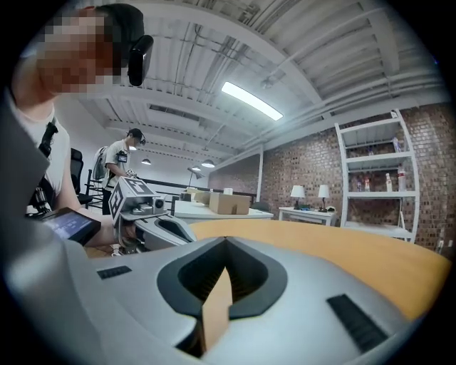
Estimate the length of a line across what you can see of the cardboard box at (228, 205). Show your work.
Real span ~ 12.5 cm
Endpoints: (228, 214), (230, 195)
Span in pixels = sqrt((230 - 228)**2 + (214 - 195)**2) = 19 px
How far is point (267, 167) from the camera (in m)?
2.880
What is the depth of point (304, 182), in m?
1.870
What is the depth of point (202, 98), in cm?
196.8
